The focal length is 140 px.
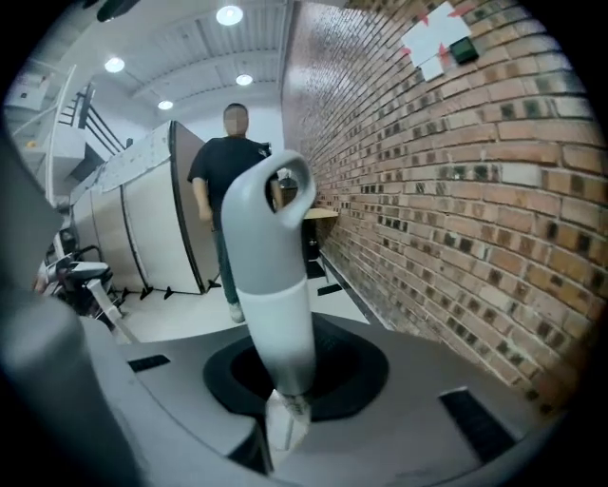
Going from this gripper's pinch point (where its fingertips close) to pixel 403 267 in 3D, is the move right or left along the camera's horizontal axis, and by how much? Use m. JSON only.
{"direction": "right", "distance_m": 0.511}

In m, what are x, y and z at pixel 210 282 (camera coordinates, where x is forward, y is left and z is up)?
(1.438, 1.013, -0.453)

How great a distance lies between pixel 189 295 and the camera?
1.285 meters

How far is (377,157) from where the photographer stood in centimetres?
65.8

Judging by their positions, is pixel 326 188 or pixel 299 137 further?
pixel 299 137

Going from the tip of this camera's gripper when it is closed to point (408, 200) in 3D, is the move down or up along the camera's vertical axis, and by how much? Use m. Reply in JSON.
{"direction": "up", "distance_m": 0.235}

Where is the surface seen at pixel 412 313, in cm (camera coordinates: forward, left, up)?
(54.2, -54.1, -34.3)

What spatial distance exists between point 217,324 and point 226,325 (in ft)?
0.281

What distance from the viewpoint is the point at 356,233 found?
1017mm

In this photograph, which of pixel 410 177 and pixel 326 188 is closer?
pixel 410 177

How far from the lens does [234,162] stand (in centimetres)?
79.9

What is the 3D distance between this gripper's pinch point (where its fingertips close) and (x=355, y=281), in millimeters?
1129

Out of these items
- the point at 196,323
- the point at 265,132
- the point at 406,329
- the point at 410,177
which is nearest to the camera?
the point at 410,177

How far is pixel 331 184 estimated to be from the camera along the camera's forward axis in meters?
1.343

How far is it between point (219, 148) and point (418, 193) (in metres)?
1.112

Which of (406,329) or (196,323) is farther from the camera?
(196,323)

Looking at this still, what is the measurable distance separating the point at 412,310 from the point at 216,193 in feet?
4.209

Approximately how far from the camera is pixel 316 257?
2.017 meters

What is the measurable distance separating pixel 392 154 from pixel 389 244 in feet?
1.492

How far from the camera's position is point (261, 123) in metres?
4.347

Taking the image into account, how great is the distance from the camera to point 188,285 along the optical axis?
4.123 ft

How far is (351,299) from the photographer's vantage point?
1.175 m

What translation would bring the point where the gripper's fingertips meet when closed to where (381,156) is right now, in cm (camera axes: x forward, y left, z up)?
(52.2, -43.3, 50.1)

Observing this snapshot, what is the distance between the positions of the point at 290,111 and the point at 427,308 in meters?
4.240

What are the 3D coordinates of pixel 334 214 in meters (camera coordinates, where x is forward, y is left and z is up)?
(1.258, -0.313, 0.247)

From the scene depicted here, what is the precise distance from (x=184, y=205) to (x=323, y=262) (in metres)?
1.655

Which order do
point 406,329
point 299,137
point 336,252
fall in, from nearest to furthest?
point 406,329 → point 336,252 → point 299,137
